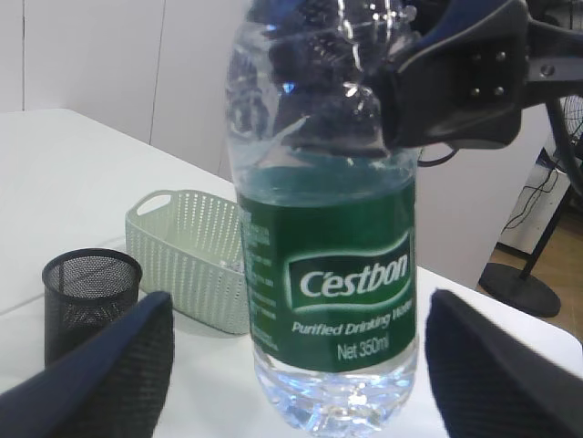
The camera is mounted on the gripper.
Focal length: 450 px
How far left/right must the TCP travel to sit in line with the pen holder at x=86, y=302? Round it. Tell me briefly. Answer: My estimate is 7 inches to the left.
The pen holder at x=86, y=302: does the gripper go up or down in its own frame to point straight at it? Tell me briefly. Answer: Shift down.
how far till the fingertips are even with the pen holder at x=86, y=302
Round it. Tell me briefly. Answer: Roughly 9 inches ahead of the tips.
